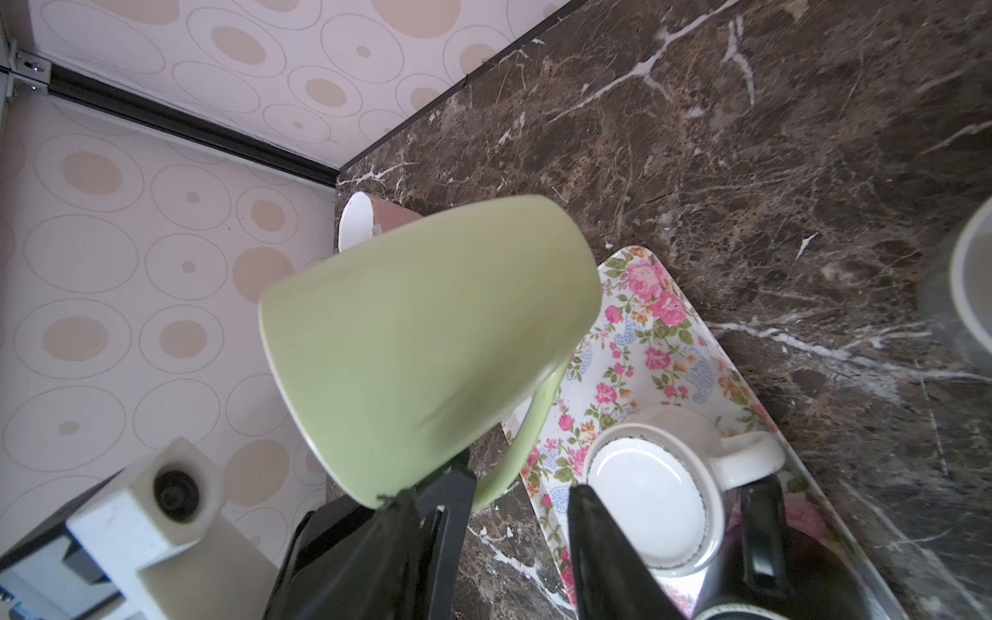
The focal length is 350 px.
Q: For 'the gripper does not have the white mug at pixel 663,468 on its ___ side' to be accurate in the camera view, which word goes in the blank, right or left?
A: left
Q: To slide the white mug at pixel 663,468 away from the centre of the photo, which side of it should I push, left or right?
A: left
